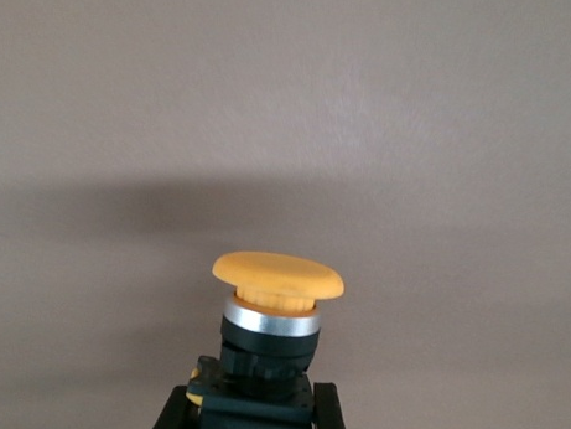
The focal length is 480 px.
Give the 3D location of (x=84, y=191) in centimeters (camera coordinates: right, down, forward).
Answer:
(-9.9, -1.1, 23.7)

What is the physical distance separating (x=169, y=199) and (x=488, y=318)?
0.18 metres

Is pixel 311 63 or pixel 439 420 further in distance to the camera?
pixel 439 420

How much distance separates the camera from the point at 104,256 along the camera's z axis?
0.24m

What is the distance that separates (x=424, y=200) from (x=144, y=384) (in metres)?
0.17

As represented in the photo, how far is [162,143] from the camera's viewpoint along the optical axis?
236 mm

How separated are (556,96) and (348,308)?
0.493 feet

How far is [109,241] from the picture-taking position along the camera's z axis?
240 mm

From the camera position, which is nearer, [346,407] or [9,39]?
[9,39]

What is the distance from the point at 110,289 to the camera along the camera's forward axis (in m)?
0.24

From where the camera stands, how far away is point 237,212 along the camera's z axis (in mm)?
241

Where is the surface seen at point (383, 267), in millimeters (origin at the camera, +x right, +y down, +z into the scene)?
(51, 27, 247)

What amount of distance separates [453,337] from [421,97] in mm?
127

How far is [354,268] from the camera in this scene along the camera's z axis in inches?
9.72

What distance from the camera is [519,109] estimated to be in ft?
0.80

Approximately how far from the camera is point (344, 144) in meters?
0.24
